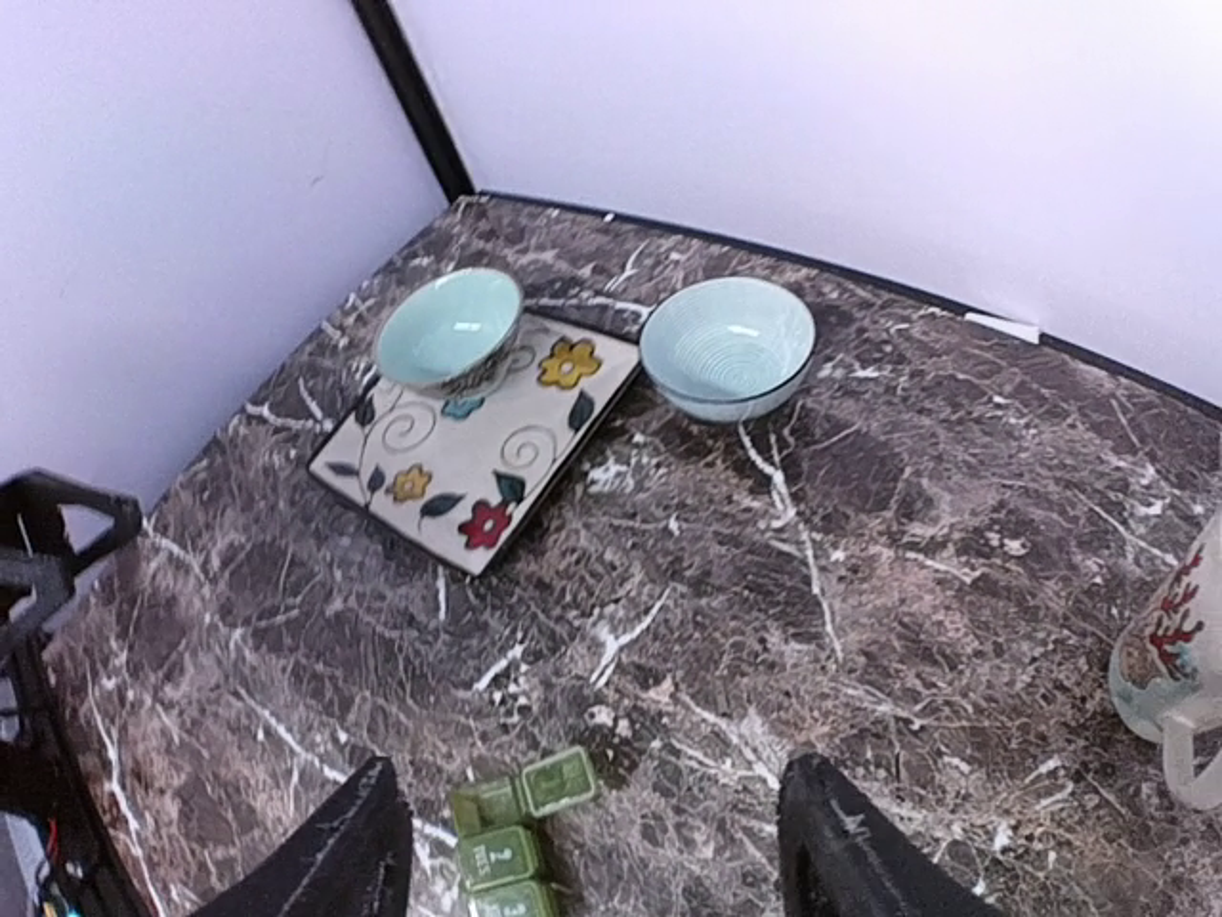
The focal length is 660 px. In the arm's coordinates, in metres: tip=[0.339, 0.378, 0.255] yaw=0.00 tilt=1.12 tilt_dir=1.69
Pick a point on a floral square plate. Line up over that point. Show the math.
Floral square plate: pixel (455, 472)
Where the gripper would land: (722, 858)
Gap right in the image ~ -0.161 m
Gap up in the image ~ 0.259 m
Image right, in the arm's axes = (cos(yaw), sin(yaw)) = (cos(0.00), sin(0.00)) = (1.000, 0.000)
Image up, in the arm's axes = (-sin(yaw), cos(yaw)) = (0.000, 1.000)
Move = gap right * image right + gap up * image up = -0.161 * (1.000, 0.000) + 0.259 * (0.000, 1.000) = (-0.161, 0.259) m
Goal = tip + move = (0.339, 0.378) + (-0.161, 0.259) = (0.178, 0.637) m
Length of the move = sqrt((-0.161)**2 + 0.259**2) = 0.305 m
Lined up to begin with (within 0.02 m)? 0.305 >= 0.02, so no
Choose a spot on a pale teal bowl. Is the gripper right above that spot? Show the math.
Pale teal bowl: pixel (728, 344)
Where the gripper would land: (722, 858)
Gap right in the image ~ 0.041 m
Gap up in the image ~ 0.312 m
Image right, in the arm's axes = (cos(yaw), sin(yaw)) = (cos(0.00), sin(0.00)) = (1.000, 0.000)
Image up, in the arm's axes = (-sin(yaw), cos(yaw)) = (0.000, 1.000)
Move = gap right * image right + gap up * image up = 0.041 * (1.000, 0.000) + 0.312 * (0.000, 1.000) = (0.041, 0.312) m
Goal = tip + move = (0.339, 0.378) + (0.041, 0.312) = (0.380, 0.690) m
Length of the move = sqrt(0.041**2 + 0.312**2) = 0.315 m
Lined up (within 0.02 m)? 0.315 >= 0.02, so no
